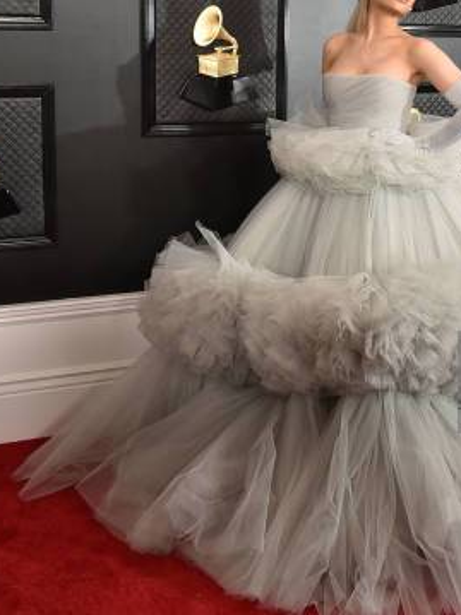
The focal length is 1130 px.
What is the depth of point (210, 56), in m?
3.666
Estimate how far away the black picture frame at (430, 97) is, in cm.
410.5
